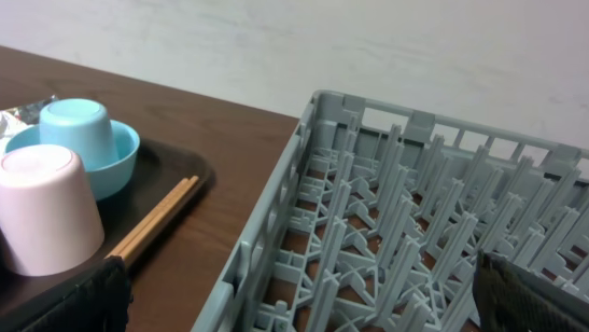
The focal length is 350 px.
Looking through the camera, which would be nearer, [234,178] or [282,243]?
[282,243]

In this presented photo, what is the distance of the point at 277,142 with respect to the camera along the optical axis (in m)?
0.535

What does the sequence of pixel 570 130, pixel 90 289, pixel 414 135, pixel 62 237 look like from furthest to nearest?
pixel 570 130, pixel 414 135, pixel 62 237, pixel 90 289

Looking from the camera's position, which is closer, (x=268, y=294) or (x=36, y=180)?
(x=36, y=180)

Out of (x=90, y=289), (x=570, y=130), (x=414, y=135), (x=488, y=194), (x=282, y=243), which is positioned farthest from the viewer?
(x=570, y=130)

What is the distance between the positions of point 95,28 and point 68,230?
520 millimetres

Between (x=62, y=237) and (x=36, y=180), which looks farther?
(x=62, y=237)

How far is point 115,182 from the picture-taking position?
0.349 metres

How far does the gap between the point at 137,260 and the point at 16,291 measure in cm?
8.4

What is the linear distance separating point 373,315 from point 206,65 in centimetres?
50.7

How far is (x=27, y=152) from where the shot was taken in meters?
0.263

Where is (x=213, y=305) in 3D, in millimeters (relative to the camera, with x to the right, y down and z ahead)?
(-38, 66, 167)

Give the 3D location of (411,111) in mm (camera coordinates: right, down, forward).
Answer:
(155, -72, 459)

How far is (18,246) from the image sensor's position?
0.843ft

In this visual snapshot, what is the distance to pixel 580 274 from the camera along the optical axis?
0.310 meters

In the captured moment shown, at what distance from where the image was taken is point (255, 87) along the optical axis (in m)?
0.619

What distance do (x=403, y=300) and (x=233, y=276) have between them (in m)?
0.168

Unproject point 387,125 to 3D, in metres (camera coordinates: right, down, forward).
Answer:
(0.160, -0.070, 0.602)

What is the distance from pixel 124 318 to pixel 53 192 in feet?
0.647

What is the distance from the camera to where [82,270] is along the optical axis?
0.282 metres

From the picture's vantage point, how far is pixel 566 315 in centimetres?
6.4

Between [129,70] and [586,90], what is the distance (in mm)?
761

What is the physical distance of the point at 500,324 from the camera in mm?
79
